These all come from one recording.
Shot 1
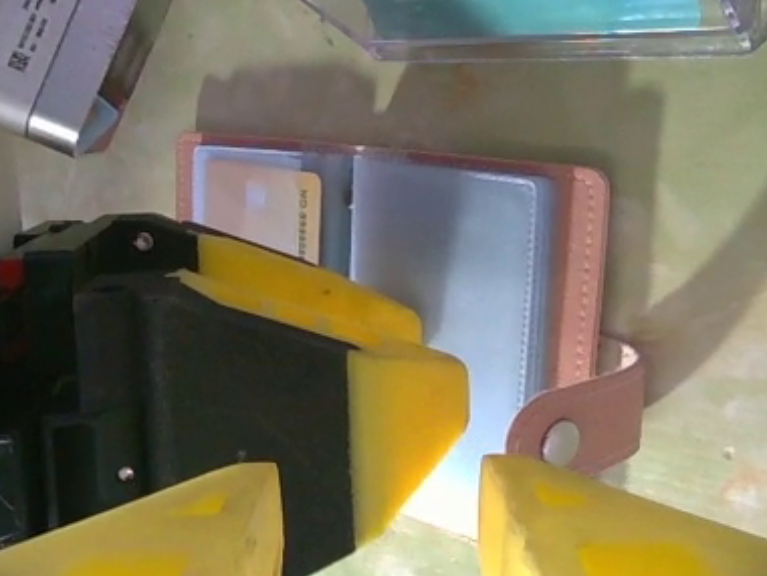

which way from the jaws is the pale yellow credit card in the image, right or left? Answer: left
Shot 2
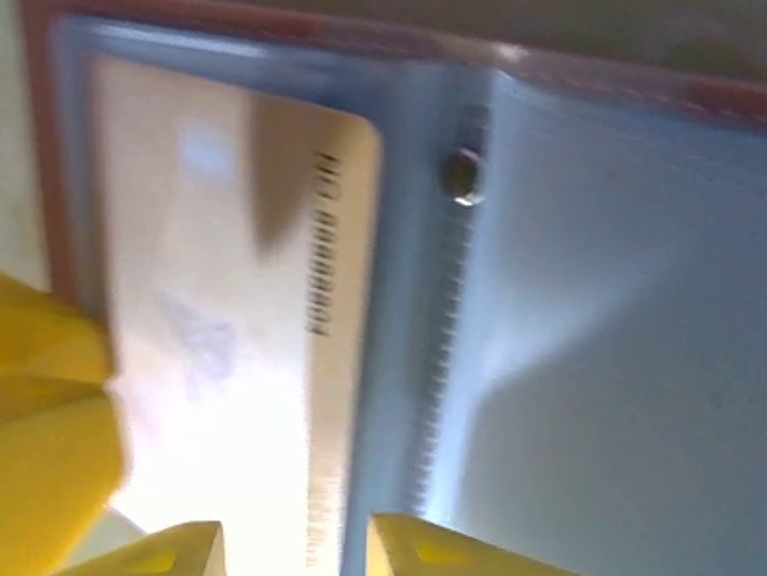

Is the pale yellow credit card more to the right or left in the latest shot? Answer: left
